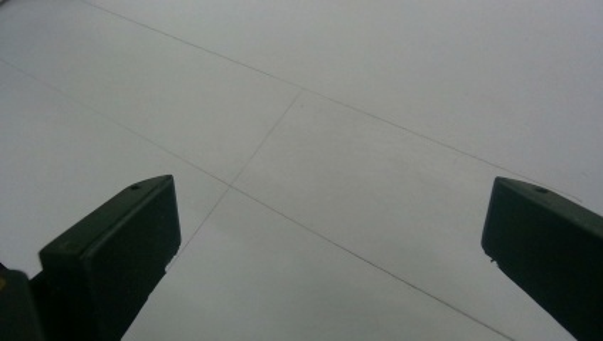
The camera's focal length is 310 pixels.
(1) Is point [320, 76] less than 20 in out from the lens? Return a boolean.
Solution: true
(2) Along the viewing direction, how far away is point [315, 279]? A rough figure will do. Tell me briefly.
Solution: 7 in, roughly.
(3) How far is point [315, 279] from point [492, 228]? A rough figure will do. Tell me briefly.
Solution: About 4 in, straight-line.
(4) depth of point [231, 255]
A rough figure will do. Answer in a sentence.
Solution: That's 7 in.
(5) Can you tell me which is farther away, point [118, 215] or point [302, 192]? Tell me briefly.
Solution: Probably point [302, 192].
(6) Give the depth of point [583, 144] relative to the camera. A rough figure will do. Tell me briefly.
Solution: About 8 in from the camera.
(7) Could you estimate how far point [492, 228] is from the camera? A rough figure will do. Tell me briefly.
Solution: 3 in, roughly.
